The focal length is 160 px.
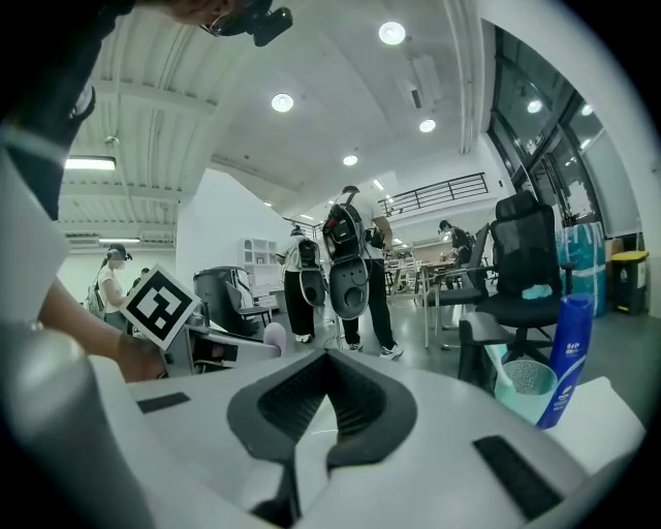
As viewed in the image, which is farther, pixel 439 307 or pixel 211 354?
pixel 439 307

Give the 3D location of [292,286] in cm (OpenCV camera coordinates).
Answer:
(-43.3, 19.0, 171.7)

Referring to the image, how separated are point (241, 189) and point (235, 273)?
2408 mm

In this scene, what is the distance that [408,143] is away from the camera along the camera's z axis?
13.031 feet

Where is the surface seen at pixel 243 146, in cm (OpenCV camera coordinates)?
(-264.8, -372.5, 359.3)

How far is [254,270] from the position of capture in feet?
9.867

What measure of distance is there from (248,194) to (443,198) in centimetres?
567.5

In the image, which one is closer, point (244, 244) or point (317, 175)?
point (244, 244)

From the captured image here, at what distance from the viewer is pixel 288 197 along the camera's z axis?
6528 millimetres

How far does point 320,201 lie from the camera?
672.3 cm

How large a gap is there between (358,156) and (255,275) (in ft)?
16.894

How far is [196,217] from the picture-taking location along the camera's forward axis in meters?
2.085

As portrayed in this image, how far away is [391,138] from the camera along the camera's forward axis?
158.65 inches

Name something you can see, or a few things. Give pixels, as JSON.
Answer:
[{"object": "teal soap dish", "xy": [529, 389]}, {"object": "blue bottle", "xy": [569, 358]}]

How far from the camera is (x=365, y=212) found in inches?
46.25

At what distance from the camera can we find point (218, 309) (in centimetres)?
166.1

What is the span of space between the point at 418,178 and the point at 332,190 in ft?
11.318

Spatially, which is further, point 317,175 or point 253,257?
point 317,175
